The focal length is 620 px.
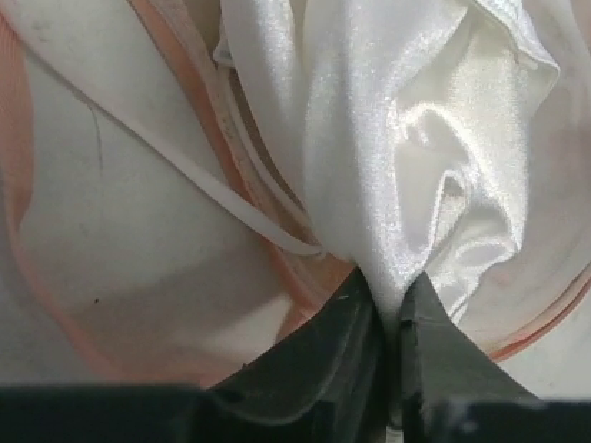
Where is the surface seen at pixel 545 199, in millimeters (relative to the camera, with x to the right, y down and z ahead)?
(111, -10, 261)

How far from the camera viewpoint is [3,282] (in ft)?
0.49

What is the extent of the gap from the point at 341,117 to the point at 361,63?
1.3 cm

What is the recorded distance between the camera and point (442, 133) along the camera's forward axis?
0.482 feet

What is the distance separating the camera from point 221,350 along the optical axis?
184 millimetres

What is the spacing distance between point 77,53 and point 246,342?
9.0cm

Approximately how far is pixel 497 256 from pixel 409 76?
0.172 ft

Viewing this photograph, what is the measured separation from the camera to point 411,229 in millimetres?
134

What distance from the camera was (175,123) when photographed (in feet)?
0.56

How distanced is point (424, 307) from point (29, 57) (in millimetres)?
102

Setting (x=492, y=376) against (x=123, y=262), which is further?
(x=123, y=262)

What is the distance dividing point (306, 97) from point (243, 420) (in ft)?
0.34

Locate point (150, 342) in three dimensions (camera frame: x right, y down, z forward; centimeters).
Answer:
(-3.6, 3.1, 17.0)

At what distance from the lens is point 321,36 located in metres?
0.14

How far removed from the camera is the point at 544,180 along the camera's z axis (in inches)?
10.33

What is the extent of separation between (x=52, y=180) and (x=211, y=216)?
0.04 metres

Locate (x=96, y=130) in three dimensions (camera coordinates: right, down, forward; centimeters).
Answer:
(-4.6, -2.2, 15.7)

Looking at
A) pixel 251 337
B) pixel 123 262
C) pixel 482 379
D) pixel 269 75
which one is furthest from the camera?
pixel 251 337

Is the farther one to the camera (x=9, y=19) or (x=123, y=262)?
(x=123, y=262)

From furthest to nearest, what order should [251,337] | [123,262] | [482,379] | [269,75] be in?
[251,337]
[123,262]
[269,75]
[482,379]

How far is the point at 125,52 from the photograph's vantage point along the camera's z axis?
16.0 cm

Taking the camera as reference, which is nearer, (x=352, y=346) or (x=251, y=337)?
(x=352, y=346)

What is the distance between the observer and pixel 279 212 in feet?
0.61
